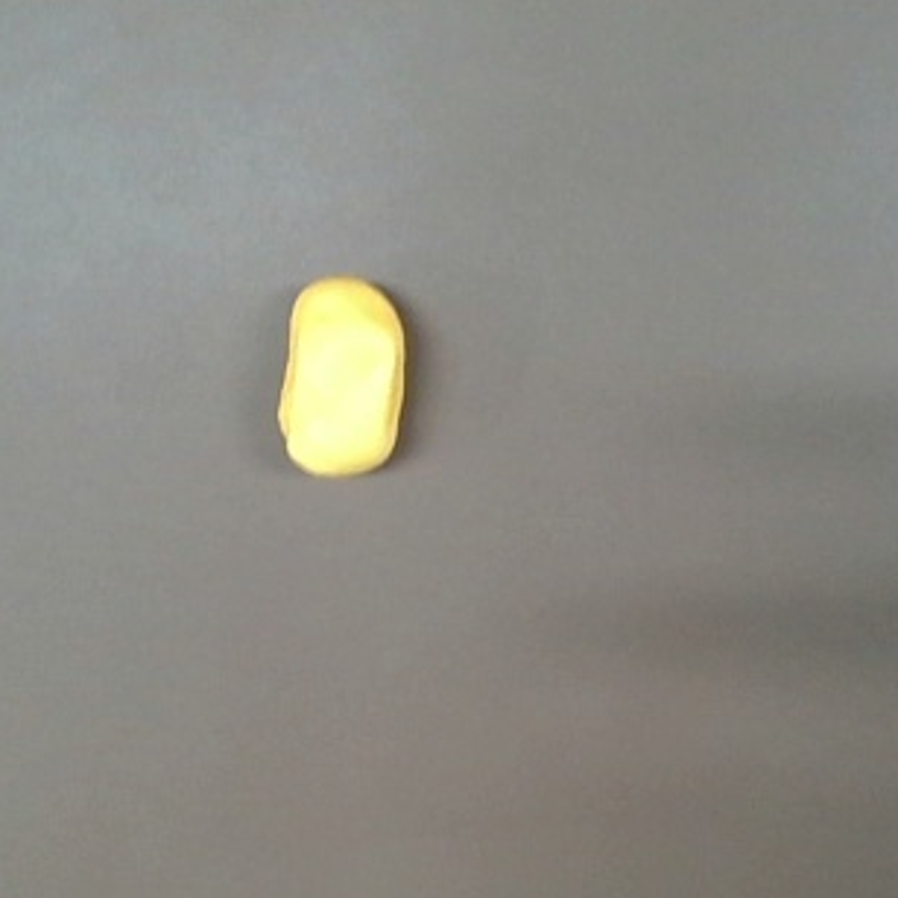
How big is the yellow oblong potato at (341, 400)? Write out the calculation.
Real span ≈ 9.0 cm
Endpoints: (332, 474), (357, 279)
Span in the image = √((357 − 332)² + (474 − 279)²) = 197 px
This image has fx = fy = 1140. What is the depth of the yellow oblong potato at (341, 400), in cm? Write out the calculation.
Depth = focal length × real span ÷ span in the image = 1140 × 9.0 ÷ 197 = 52.1 cm
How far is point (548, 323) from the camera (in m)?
0.55
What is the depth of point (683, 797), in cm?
61.0
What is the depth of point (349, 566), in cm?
58.9
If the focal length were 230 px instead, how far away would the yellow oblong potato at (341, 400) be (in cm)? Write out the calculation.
Depth = focal length × real span ÷ span in the image = 230 × 9.0 ÷ 197 = 10.5 cm
